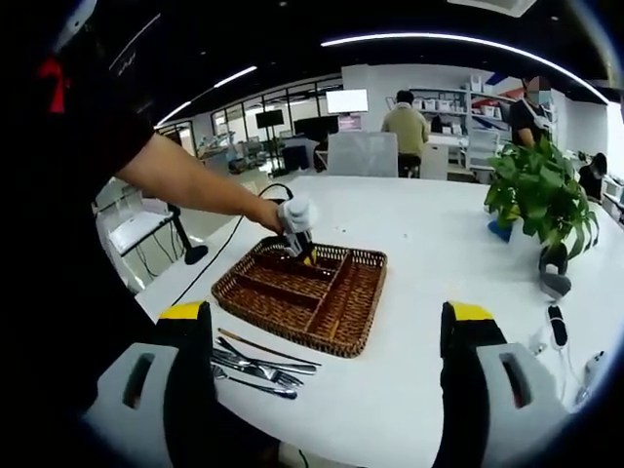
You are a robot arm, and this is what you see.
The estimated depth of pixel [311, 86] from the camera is 4.95 m.
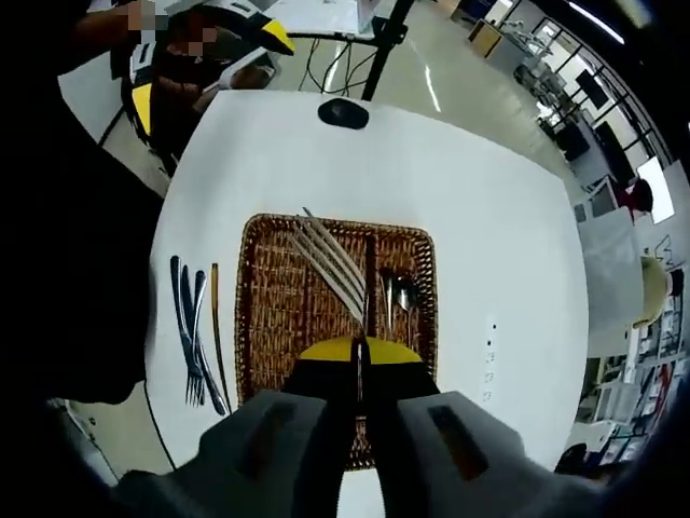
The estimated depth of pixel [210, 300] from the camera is 0.26 m.
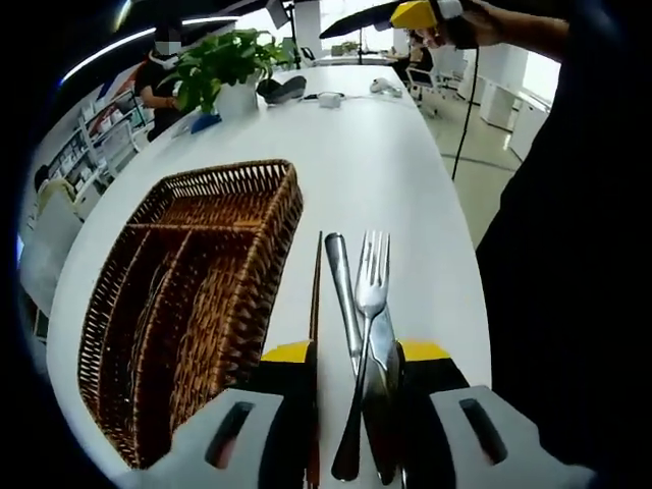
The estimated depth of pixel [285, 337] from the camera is 0.16 m.
